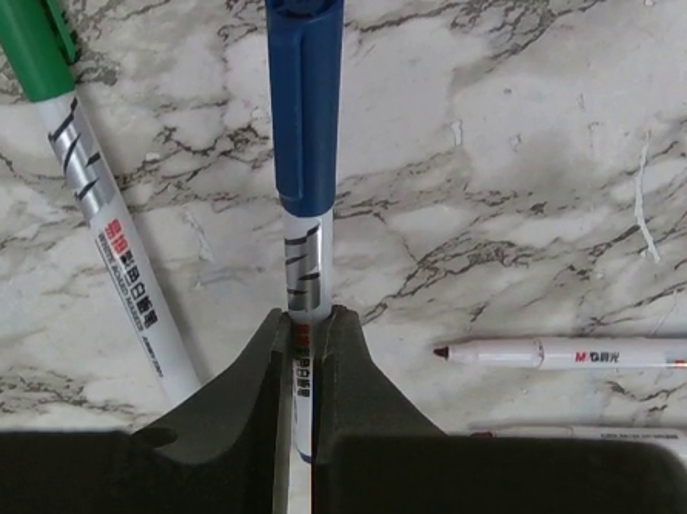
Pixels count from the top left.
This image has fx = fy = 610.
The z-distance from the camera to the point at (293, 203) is 11 cm.
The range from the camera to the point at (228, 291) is 17 cm.
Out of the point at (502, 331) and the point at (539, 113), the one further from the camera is the point at (502, 331).
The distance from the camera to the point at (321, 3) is 9 cm.
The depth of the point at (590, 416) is 21 cm.
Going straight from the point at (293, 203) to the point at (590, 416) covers 15 cm.
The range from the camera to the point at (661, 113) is 17 cm.
